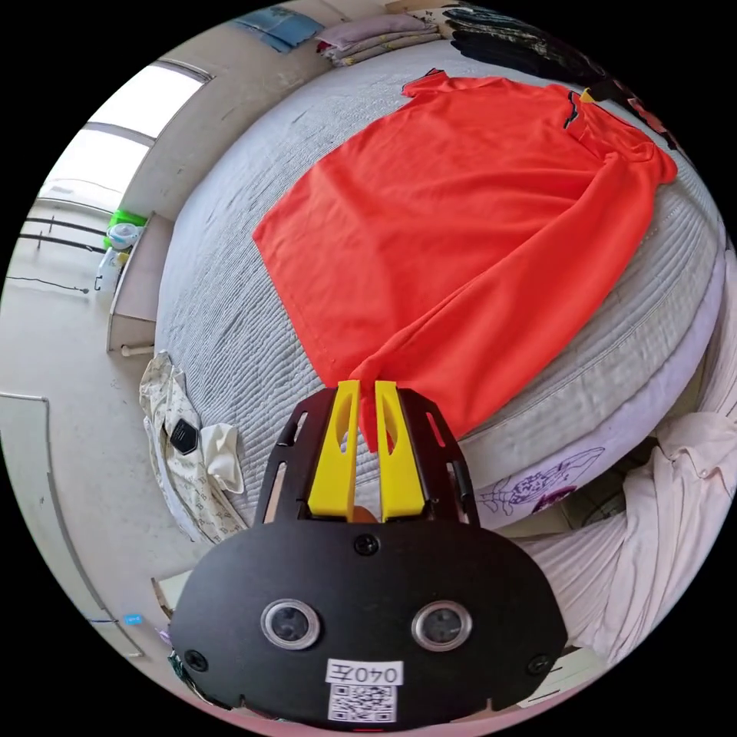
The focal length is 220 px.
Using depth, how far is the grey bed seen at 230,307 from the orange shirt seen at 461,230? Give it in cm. 35.7cm
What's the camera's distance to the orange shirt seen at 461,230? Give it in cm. 15.1cm
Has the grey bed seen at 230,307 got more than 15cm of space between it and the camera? yes
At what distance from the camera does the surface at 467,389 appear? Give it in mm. 147mm
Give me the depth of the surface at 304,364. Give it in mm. 213mm
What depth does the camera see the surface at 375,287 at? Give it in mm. 180mm
